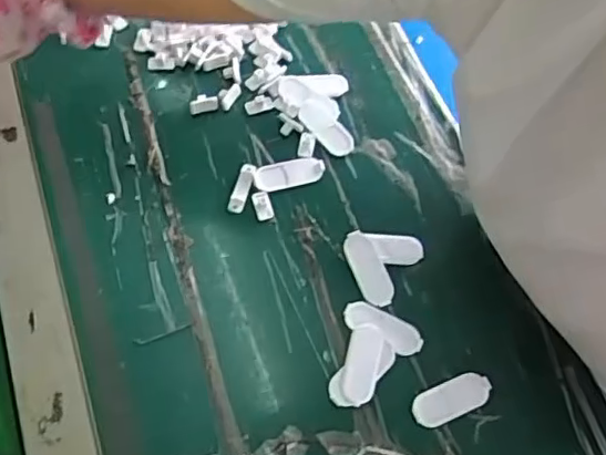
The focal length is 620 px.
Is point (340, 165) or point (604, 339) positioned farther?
point (340, 165)

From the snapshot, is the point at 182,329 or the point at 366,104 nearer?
the point at 182,329

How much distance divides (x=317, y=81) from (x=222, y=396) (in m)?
0.241

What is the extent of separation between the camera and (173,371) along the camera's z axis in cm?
37.6

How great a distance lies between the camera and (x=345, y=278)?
1.350 feet

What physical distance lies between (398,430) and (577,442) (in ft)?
0.355

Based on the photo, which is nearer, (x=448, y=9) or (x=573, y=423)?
(x=448, y=9)

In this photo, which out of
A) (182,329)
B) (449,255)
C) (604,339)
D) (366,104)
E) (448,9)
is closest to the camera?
(448,9)

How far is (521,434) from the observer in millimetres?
381

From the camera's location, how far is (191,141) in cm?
44.5

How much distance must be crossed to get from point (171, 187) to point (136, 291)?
0.256ft

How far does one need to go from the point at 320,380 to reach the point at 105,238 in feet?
0.552

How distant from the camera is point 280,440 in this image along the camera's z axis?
0.365 m

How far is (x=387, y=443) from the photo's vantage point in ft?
1.212

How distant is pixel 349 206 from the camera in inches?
17.06

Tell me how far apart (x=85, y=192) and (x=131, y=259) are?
61 mm

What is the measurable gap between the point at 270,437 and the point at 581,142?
23.1 cm

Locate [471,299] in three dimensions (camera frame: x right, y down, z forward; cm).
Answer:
(11.0, 4.7, 41.4)

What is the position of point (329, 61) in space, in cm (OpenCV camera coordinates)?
(2.1, -13.0, 48.2)

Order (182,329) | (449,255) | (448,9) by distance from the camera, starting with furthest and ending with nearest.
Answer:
(449,255) > (182,329) > (448,9)

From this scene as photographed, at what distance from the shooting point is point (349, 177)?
0.442 m

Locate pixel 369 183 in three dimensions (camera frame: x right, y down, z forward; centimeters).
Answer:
(4.7, -3.2, 44.3)

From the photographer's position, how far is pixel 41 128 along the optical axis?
1.447 feet
